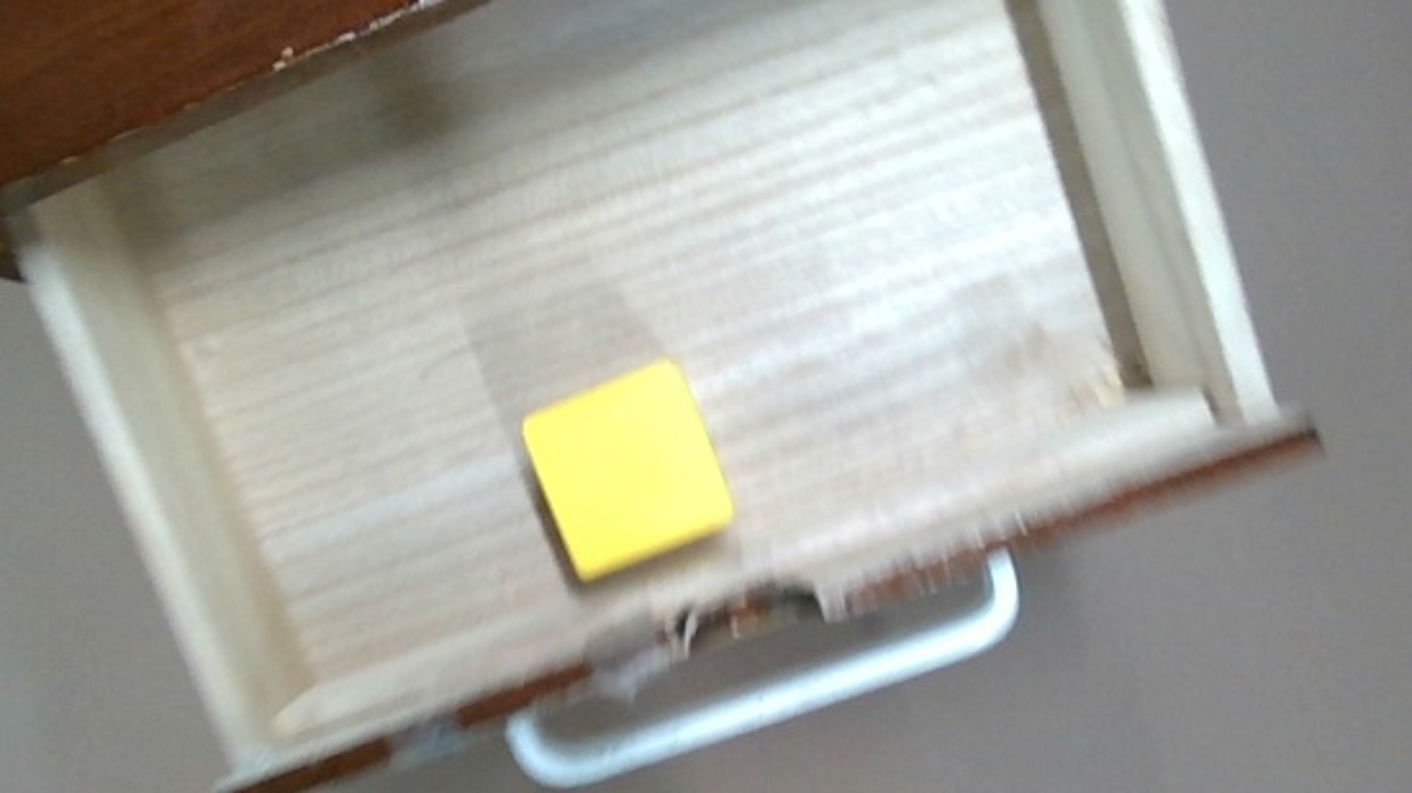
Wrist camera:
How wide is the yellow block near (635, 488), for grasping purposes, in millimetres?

The yellow block near (635, 488): about 49 mm.

